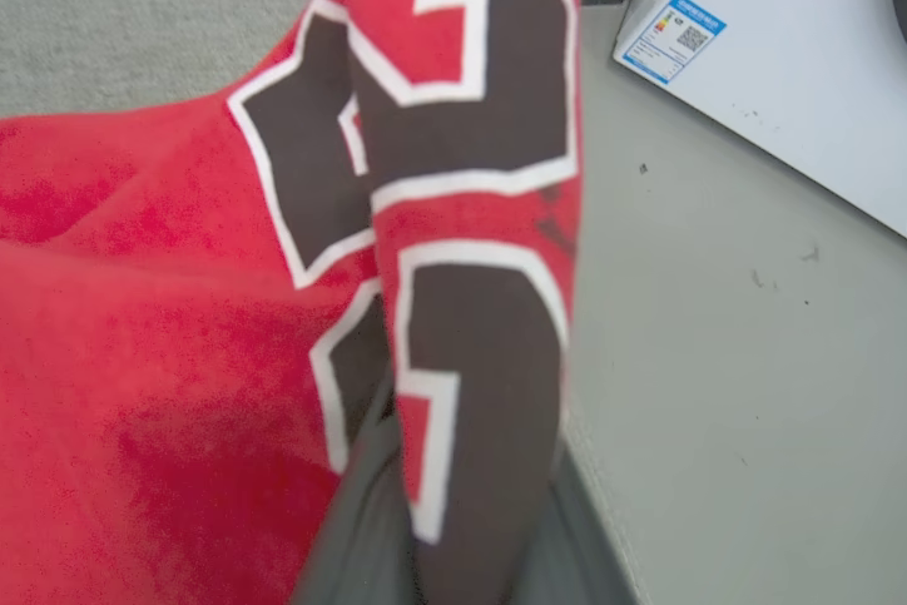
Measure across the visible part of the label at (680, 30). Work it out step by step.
Physical size ≈ 8.6 cm
Edges: (644, 72), (701, 8)
Apparent size = √((701 − 644)² + (72 − 8)²) = 86 px
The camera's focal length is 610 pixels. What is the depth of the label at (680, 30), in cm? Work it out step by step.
Depth = focal length × physical size ÷ apparent size = 610 × 8.6 ÷ 86 = 61.0 cm
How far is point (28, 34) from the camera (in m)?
0.186
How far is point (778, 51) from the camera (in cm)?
60.5
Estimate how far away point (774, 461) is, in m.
0.561
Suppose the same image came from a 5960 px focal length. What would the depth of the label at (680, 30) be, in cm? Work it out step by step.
Depth = focal length × physical size ÷ apparent size = 5960 × 8.6 ÷ 86 = 596.0 cm
